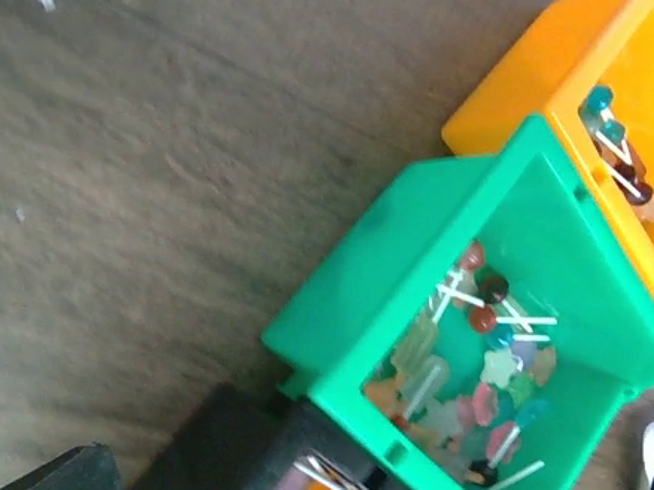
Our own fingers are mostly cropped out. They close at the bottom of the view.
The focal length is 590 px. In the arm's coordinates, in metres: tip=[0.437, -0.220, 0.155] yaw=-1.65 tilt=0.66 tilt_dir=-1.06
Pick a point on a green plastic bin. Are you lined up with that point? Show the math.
Green plastic bin: at (522, 200)
Where the gripper would land if lowered vertically: (177, 332)
Offset right in the picture ~ 0.121 m
Offset up in the picture ~ 0.048 m
Picture right, in the arm's axes = (cos(yaw), sin(yaw)) = (cos(-1.65), sin(-1.65)) = (-0.079, -0.997)
Picture up, in the arm's axes = (-sin(yaw), cos(yaw)) = (0.997, -0.079)
Move = offset right * picture right + offset up * picture up = 0.121 * (-0.079, -0.997) + 0.048 * (0.997, -0.079) = (0.038, -0.124) m
Goal = tip + move = (0.437, -0.220) + (0.038, -0.124) = (0.475, -0.344) m
Distance to move = sqrt(0.038**2 + (-0.124)**2) = 0.130 m
Lined up (within 0.02 m)? 0.130 >= 0.02, so no
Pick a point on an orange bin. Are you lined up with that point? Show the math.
Orange bin: at (651, 35)
Where the gripper would land if lowered vertically: (177, 332)
Offset right in the picture ~ 0.213 m
Offset up in the picture ~ 0.127 m
Picture right, in the arm's axes = (cos(yaw), sin(yaw)) = (cos(-1.65), sin(-1.65)) = (-0.079, -0.997)
Picture up, in the arm's axes = (-sin(yaw), cos(yaw)) = (0.997, -0.079)
Move = offset right * picture right + offset up * picture up = 0.213 * (-0.079, -0.997) + 0.127 * (0.997, -0.079) = (0.110, -0.222) m
Goal = tip + move = (0.437, -0.220) + (0.110, -0.222) = (0.547, -0.442) m
Distance to move = sqrt(0.110**2 + (-0.222)**2) = 0.248 m
Lined up (within 0.02 m)? 0.248 >= 0.02, so no
